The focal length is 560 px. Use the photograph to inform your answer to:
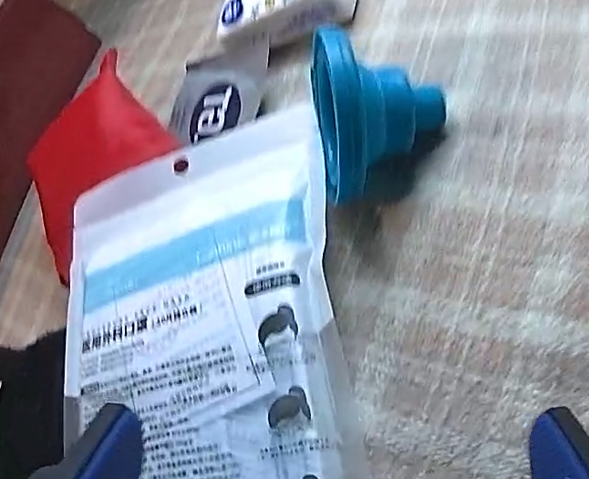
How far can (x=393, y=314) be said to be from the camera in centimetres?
19.3

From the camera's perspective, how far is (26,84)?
17.20 inches

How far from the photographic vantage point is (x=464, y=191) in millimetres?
195

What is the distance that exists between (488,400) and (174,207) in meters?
0.16

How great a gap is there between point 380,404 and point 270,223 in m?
0.08

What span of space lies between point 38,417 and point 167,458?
0.402ft

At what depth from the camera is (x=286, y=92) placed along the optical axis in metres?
0.28

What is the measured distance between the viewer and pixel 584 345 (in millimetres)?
148

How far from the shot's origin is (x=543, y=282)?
0.16 m

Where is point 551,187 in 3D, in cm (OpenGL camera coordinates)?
(8.5, 1.8, -17.4)

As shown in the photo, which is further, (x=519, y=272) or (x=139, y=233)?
(x=139, y=233)

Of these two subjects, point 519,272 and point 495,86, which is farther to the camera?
point 495,86

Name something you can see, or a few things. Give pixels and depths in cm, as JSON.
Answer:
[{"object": "teal collapsible funnel", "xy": [368, 119], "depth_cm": 18.7}, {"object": "face-mask packet", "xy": [230, 447], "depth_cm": 18.5}]

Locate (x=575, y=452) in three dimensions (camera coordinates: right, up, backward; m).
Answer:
(0.050, -0.038, -0.087)

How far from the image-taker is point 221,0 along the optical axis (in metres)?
0.38

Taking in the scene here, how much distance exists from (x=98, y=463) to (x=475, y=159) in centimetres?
16.3

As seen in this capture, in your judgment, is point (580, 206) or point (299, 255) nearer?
point (580, 206)

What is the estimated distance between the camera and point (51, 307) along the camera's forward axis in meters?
0.34
